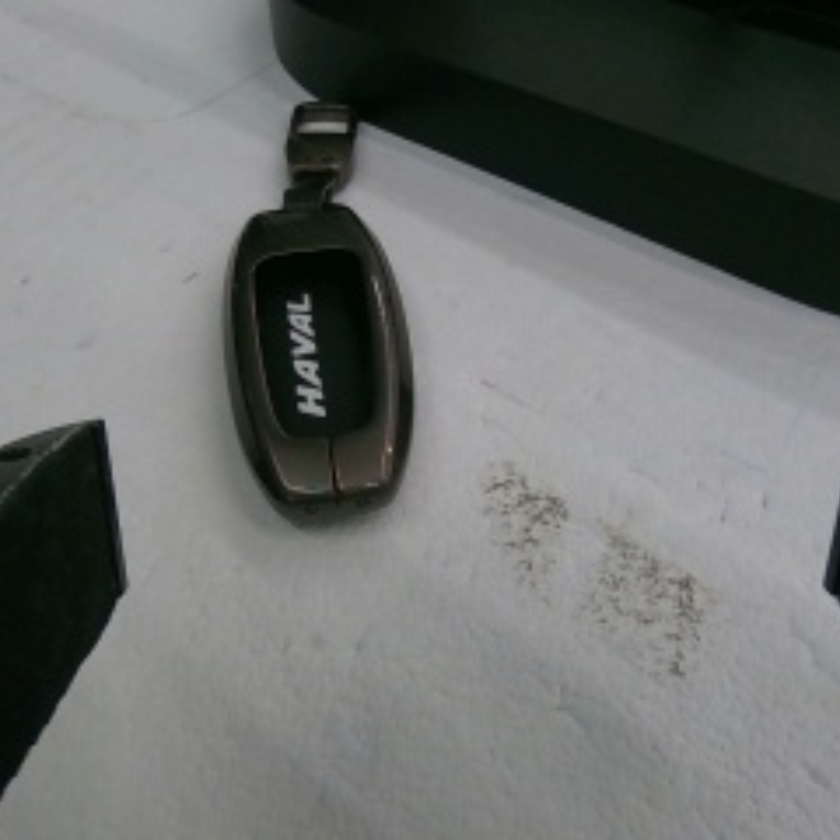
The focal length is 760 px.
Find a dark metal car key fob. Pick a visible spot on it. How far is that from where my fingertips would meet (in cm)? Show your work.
Where the fingertips would meet: at (451, 463), depth: about 11.2 cm
Dark metal car key fob: at (316, 330), depth: about 17.2 cm
Forward = object depth - fingertip depth = 17.2 - 11.2 = 6.0 cm
Right of the fingertips: about -2.6 cm
Down from the fingertips: about -2.6 cm
Distance = sqrt(forward^2 + right^2 + down^2) = sqrt(6.0^2 + (-2.6)^2 + (-2.6)^2) = 7.0 cm
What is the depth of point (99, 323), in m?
0.19
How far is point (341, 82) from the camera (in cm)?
24.1
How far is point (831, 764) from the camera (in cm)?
12.8
